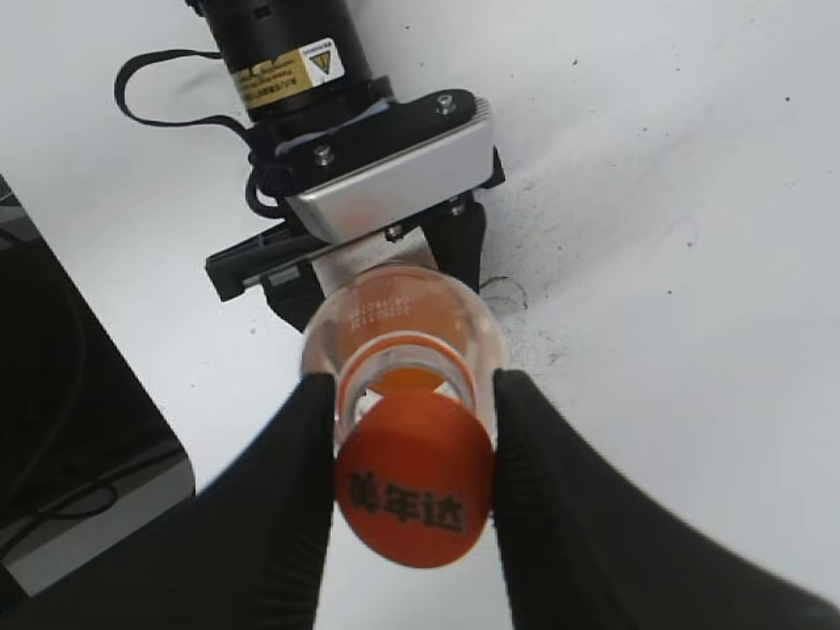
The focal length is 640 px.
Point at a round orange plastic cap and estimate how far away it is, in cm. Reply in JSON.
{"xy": [415, 462], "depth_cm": 10.5}
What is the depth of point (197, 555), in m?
0.067
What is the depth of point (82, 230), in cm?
35.3
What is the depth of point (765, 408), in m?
0.363
